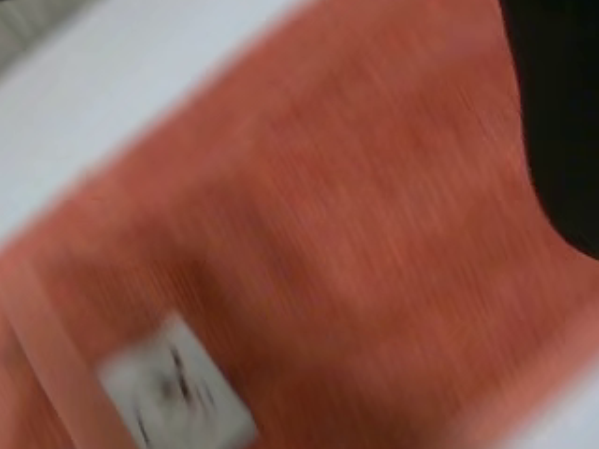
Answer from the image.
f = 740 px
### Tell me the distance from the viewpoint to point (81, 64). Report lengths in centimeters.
Maybe 47.3 centimeters.

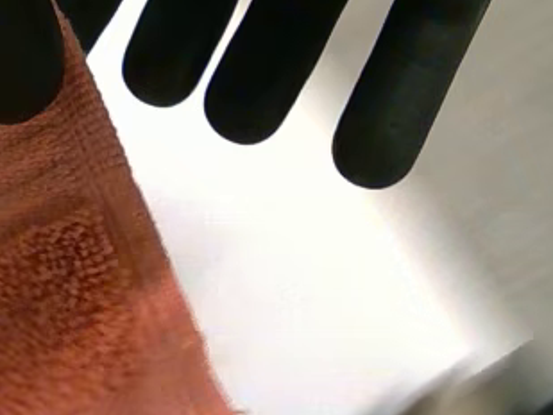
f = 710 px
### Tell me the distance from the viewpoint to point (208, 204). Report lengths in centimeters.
Maybe 44.9 centimeters.

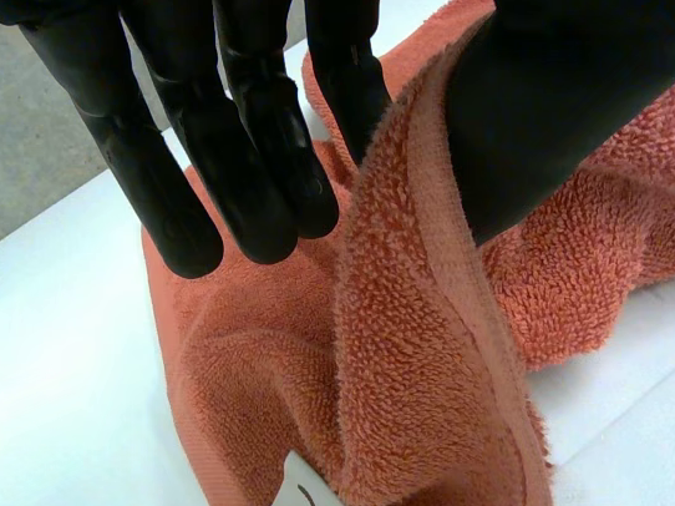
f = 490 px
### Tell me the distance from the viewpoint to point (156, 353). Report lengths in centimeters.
Maybe 28.9 centimeters.

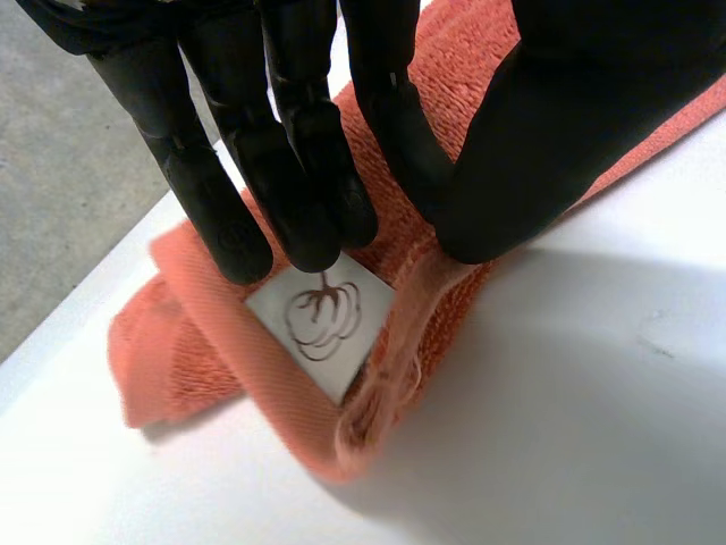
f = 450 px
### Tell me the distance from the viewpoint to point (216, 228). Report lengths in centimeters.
Maybe 11.8 centimeters.

